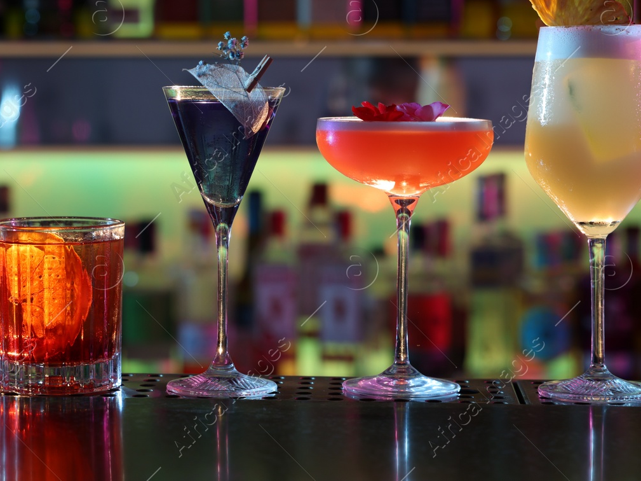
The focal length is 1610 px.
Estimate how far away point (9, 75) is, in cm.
230.0
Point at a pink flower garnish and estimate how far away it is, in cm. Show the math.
Location: (400, 112)
Edge pixels: (351, 109), (445, 112)
Apparent span = sqrt((445 - 351)^2 + (112 - 109)^2) = 94 px
Physical span: about 6.2 cm
Distance from the camera = focal length * physical span / apparent span = 1610 * 6.2 / 94 = 106.2 cm
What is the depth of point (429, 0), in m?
2.128
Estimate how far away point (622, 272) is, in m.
2.174
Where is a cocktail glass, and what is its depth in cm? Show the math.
Location: (596, 158)
Edge pixels: (593, 27), (599, 399)
Apparent span = sqrt((599 - 593)^2 + (399 - 27)^2) = 372 px
Physical span: about 23.9 cm
Distance from the camera = focal length * physical span / apparent span = 1610 * 23.9 / 372 = 103.4 cm
